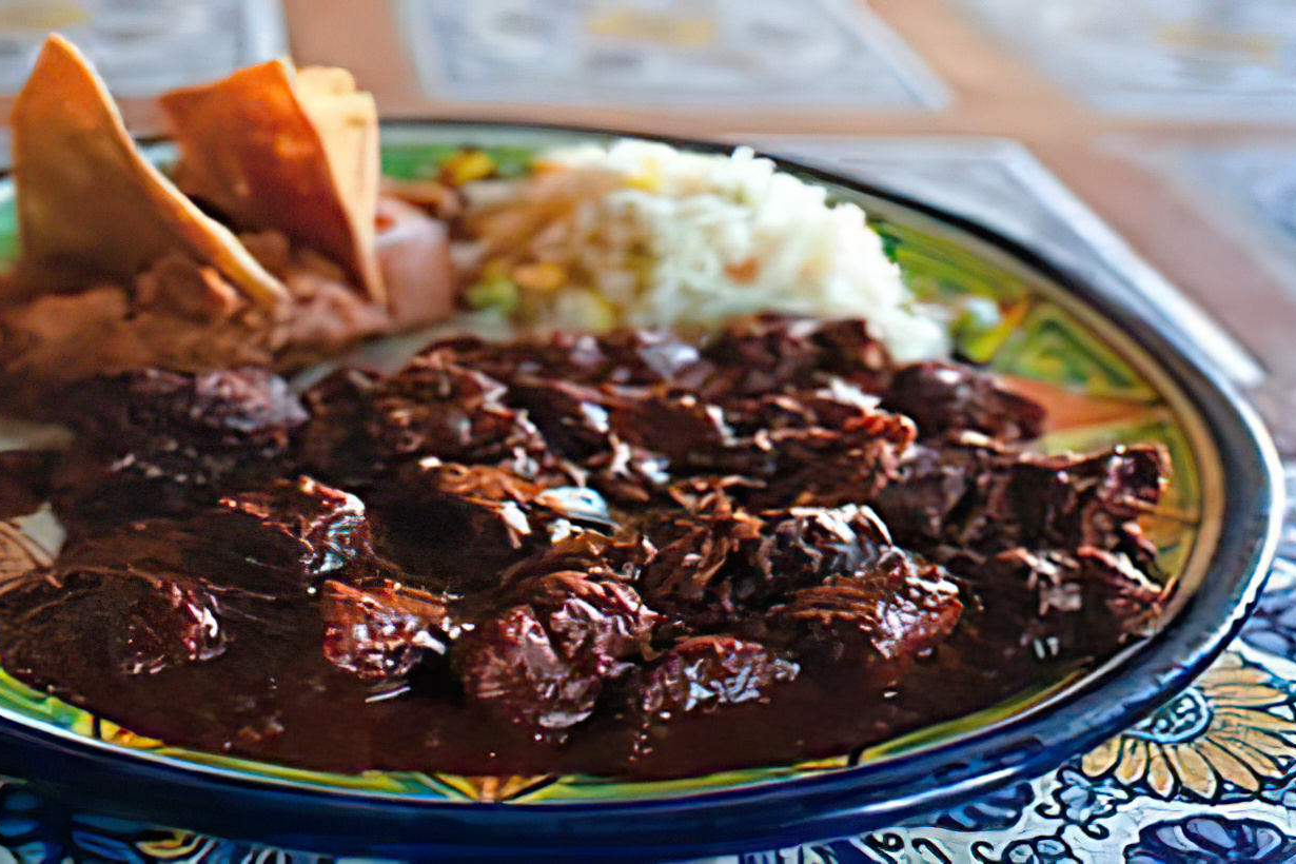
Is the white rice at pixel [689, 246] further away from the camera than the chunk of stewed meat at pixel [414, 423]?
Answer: Yes.
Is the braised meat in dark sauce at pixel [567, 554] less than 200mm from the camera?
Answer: No.
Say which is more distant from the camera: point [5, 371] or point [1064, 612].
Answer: Point [5, 371].
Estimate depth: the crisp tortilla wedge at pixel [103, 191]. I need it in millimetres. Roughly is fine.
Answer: Around 385mm.
